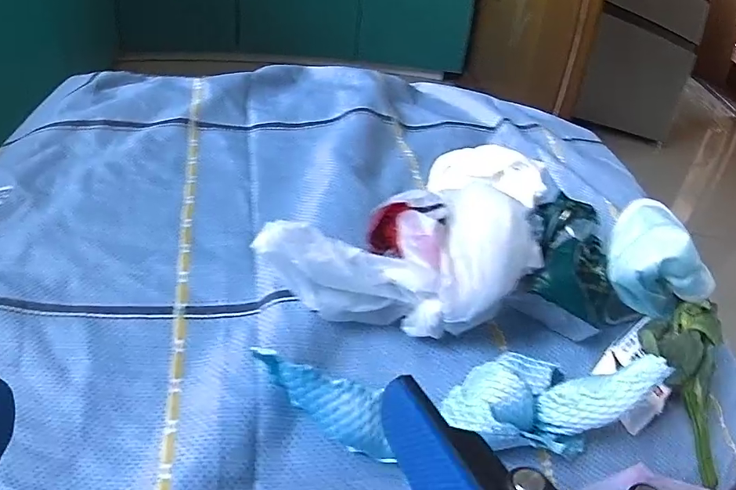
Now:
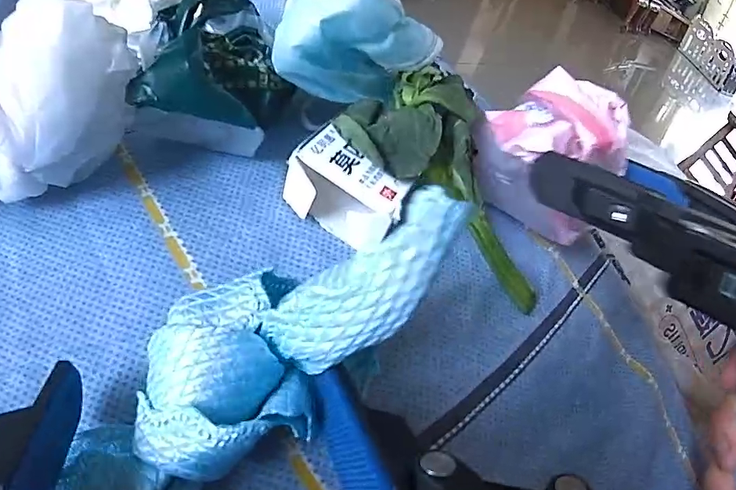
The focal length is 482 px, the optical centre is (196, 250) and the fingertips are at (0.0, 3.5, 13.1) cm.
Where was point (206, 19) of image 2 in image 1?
[568, 222]
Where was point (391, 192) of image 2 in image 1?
[659, 391]
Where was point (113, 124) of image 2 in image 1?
[504, 299]
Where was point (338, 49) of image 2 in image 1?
[657, 278]
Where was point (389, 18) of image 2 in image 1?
[694, 263]
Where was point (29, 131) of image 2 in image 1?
[469, 298]
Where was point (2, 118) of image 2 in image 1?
[455, 283]
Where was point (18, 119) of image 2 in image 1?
[465, 286]
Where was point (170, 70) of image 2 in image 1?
[561, 272]
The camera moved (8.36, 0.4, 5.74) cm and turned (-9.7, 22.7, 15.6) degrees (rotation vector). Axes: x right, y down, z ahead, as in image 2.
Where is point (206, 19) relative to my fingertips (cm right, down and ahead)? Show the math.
Match in image 1: (568, 222)
Lens distortion: too large to triangulate
Depth by eye ≈ 18.0 cm
Right of the camera ≈ 0.4 cm
Down from the camera ≈ -9.4 cm
From the fingertips = (right, down, depth) − fingertips = (0.4, -9.4, 18.0) − (0.0, 3.5, 13.1) = (0.4, -12.9, 4.9) cm
Between the fingers? no
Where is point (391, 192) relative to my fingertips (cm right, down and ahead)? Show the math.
Match in image 1: (659, 391)
Lens distortion: too large to triangulate
Depth by eye ≈ 15.3 cm
Right of the camera ≈ 6.6 cm
Down from the camera ≈ -2.0 cm
From the fingertips = (right, down, depth) − fingertips = (6.6, -2.0, 15.3) − (0.0, 3.5, 13.1) = (6.6, -5.5, 2.2) cm
Between the fingers? no
